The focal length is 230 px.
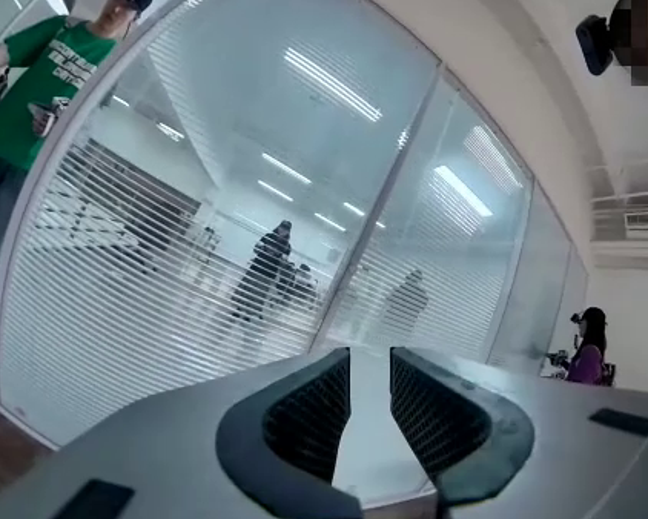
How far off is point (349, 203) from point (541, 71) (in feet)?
7.589

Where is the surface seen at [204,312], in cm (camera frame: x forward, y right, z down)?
(70.3, -37.1, 16.6)

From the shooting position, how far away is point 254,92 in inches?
26.43

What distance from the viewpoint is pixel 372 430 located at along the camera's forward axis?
3.021 ft

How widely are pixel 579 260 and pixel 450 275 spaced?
2309 mm

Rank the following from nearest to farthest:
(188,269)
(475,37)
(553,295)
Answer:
(188,269), (475,37), (553,295)

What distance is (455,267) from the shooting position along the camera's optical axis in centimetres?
98.1

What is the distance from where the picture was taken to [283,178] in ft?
2.433

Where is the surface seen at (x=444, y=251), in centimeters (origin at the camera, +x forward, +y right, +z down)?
(95.1, 53.7, -3.2)

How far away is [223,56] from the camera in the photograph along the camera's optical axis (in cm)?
61.8

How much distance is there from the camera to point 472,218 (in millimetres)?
997

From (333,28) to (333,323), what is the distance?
3.887 feet

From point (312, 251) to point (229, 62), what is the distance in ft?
2.370

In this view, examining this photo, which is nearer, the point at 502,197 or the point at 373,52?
the point at 373,52

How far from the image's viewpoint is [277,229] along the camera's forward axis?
75.3 cm

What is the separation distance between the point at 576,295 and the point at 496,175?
6.956 ft

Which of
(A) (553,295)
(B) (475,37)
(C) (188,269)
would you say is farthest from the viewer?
(A) (553,295)

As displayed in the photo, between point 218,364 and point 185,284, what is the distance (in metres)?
0.275

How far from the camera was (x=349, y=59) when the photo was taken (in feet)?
2.446

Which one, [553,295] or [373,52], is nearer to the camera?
[373,52]

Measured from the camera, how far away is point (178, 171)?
64.2 centimetres

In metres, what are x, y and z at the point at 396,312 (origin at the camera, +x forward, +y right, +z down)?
(0.895, 0.287, 0.218)
